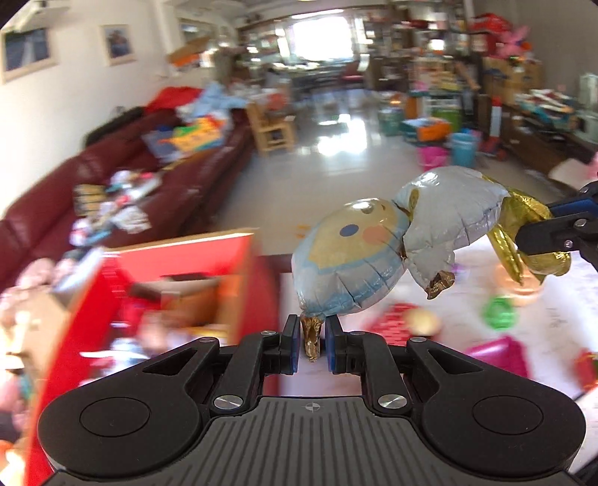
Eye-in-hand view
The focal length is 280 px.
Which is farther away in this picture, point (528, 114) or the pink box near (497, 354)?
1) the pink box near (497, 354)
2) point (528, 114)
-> 2
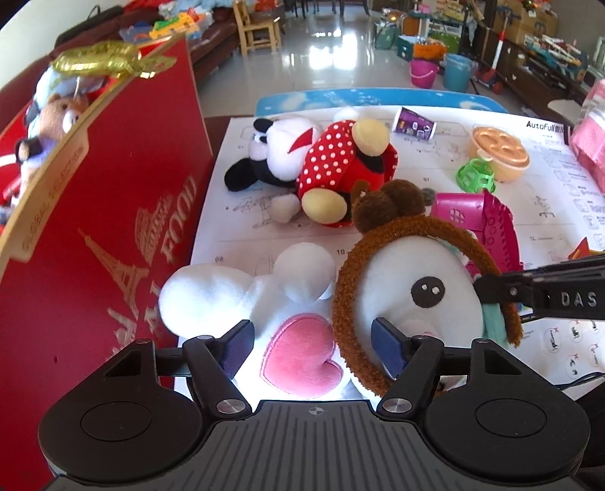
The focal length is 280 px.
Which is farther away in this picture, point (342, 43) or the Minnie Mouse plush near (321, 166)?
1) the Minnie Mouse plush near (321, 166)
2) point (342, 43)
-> 2
